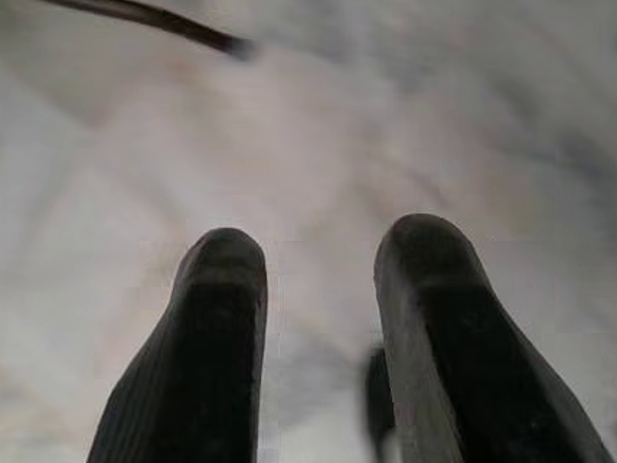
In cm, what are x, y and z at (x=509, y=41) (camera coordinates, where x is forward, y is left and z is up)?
(69.2, -23.7, 22.5)

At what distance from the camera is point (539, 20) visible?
0.70 metres

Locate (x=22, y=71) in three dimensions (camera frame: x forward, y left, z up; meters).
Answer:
(0.687, 0.348, 0.194)

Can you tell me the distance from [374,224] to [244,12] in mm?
291

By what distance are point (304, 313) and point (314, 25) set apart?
328 millimetres

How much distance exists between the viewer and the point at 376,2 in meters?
0.68

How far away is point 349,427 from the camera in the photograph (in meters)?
0.59

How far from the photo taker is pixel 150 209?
2.084 ft

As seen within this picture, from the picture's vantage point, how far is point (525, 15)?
701mm

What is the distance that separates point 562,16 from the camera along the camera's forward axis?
706 millimetres

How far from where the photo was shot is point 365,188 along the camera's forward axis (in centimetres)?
62.6

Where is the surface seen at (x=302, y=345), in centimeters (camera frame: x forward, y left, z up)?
(60.7, 0.8, -11.8)

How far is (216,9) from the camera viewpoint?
674mm

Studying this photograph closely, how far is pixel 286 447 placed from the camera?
59.5 centimetres

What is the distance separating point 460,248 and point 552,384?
27 millimetres
